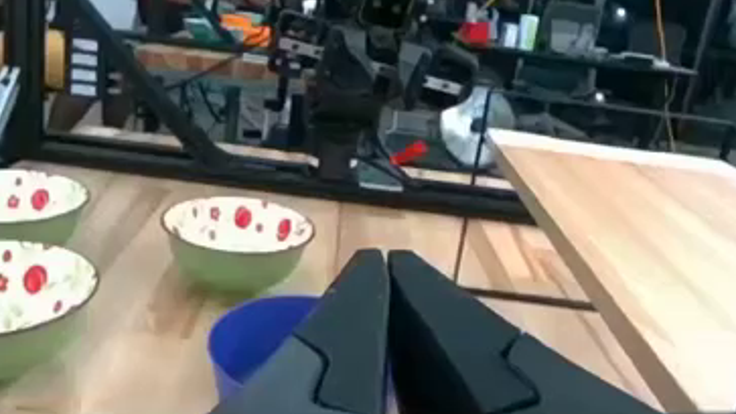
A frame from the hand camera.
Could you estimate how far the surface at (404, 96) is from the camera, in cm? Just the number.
57.1
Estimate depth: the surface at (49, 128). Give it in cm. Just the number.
78.3
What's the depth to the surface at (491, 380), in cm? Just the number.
6.7
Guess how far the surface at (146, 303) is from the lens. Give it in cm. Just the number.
49.0
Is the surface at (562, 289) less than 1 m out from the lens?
Yes
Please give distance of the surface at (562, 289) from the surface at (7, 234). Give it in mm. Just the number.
475
